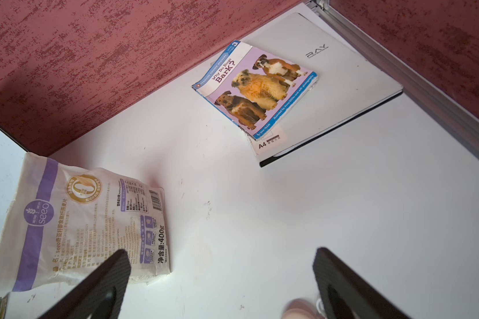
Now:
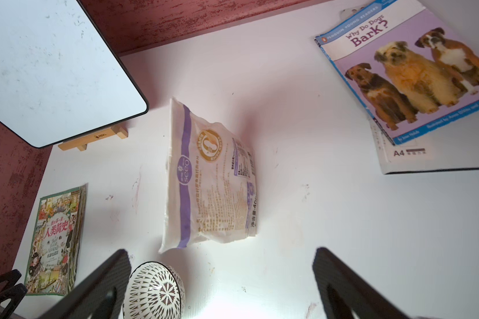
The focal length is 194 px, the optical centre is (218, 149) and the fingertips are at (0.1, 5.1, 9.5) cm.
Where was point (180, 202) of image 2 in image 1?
[24, 242]
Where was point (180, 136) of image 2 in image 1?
[36, 183]
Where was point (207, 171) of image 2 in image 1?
[80, 211]
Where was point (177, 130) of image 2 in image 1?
[30, 178]
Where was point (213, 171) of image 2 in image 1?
[90, 211]
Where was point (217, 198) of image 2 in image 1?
[91, 235]
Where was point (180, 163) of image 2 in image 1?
[32, 206]
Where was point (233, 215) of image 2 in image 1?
[113, 249]
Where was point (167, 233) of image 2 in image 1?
out of view
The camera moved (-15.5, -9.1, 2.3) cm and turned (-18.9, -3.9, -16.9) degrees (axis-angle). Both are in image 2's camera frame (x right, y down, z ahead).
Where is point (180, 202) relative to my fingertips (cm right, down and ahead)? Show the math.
Match in image 1: (24, 242)
Lens distortion: small
With the camera's turn undone = (24, 242) rotated by (18.9, 3.9, 16.9) degrees = (49, 119)
Parallax in x = 49 - 180 = -131 px
Pixels from centre = 49 - 218 = -169 px
Depth = (focal length * move right - pixels from centre * move ahead) / parallax = (194 * (-15.5) - (-169) * 2.3) / (-131) = (-3007 - (-388.7)) / (-131) = -2618.3 / (-131) = 20.0 cm
Right of the camera: about -3.9 cm
Down from the camera: about 5.1 cm
From the fingertips = (right, down, depth) - fingertips = (-3.9, 5.1, 20.0) - (0.1, 5.1, 9.5) = (-4.0, 0.0, 10.5) cm
If I closed now, would that point be between the fingertips? no
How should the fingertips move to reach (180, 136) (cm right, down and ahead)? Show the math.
Match in image 1: (36, 183)
Lens distortion: small
With the camera's turn undone = (36, 183) rotated by (18.9, 3.9, 16.9) degrees = (60, 67)
Parallax in x = 60 - 180 = -120 px
Pixels from centre = 60 - 218 = -158 px
Depth = (focal length * move right - pixels from centre * move ahead) / parallax = (194 * (-15.5) - (-158) * 2.3) / (-120) = (-3007 - (-363.4)) / (-120) = -2643.6 / (-120) = 22.0 cm
Right of the camera = (x - centre x) * depth / focal length = (180 - 218) * 22.0 / 194 = -4.3 cm
Down from the camera = (y - centre y) * depth / focal length = (136 - 149) * 22.0 / 194 = -1.5 cm
From the fingertips = (right, down, depth) - fingertips = (-4.3, -1.5, 22.0) - (0.1, 5.1, 9.5) = (-4.4, -6.6, 12.5) cm
If I closed now, would that point be between the fingertips? no
